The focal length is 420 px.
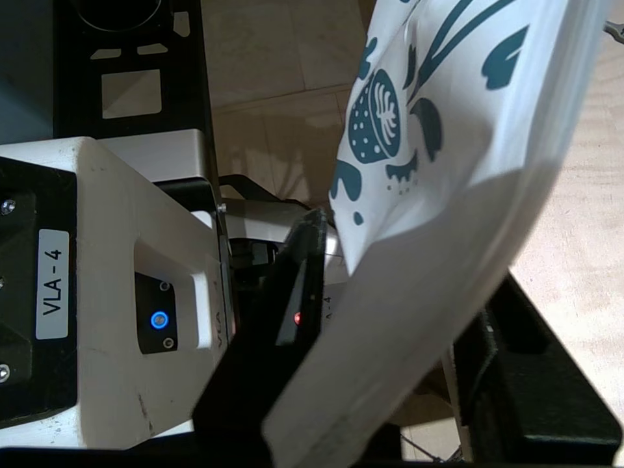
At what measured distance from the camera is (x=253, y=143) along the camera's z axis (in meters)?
1.13

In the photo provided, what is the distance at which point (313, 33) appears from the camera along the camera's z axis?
1.20 meters

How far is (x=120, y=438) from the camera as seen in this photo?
0.606 feet

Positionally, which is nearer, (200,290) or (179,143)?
(200,290)

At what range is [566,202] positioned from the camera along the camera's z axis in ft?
0.82

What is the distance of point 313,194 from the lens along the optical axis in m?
1.09

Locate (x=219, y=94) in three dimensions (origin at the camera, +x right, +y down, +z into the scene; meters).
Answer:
(-0.254, -0.386, 1.183)

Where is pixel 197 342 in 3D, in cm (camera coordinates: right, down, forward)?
(-9.3, 8.8, 35.1)

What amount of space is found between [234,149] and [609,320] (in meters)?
1.02

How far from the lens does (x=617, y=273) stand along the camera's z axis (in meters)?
0.24

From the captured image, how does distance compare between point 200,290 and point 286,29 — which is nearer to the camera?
point 200,290

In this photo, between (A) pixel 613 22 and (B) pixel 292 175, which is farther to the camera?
(B) pixel 292 175

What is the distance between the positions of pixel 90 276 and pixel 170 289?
24.6 cm

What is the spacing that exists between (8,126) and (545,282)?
1201 mm

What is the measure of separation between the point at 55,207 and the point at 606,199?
29.3 centimetres

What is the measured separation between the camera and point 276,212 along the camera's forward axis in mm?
811

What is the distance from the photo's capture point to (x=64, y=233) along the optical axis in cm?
16.9
